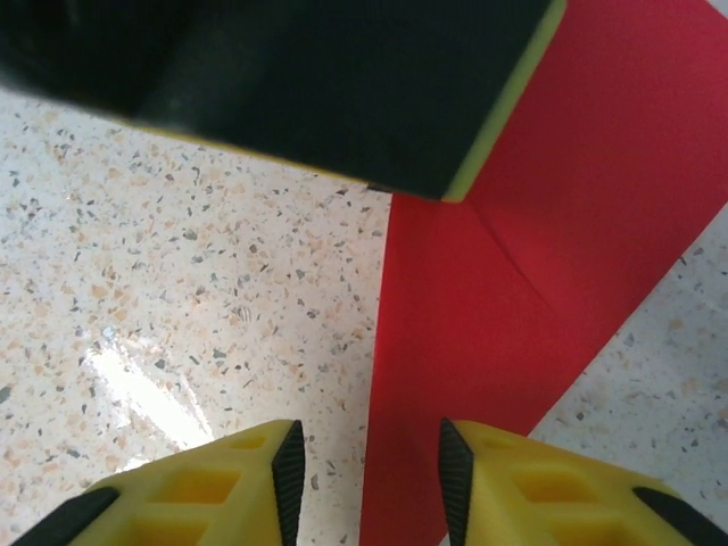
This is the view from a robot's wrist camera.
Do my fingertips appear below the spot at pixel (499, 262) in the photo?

Yes.

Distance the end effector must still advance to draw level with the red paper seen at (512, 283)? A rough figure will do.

5 centimeters ahead.

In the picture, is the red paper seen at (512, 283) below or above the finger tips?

The red paper seen at (512, 283) appears above the finger tips in the picture.

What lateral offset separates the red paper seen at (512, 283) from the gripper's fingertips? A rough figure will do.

Around 4 centimeters right.

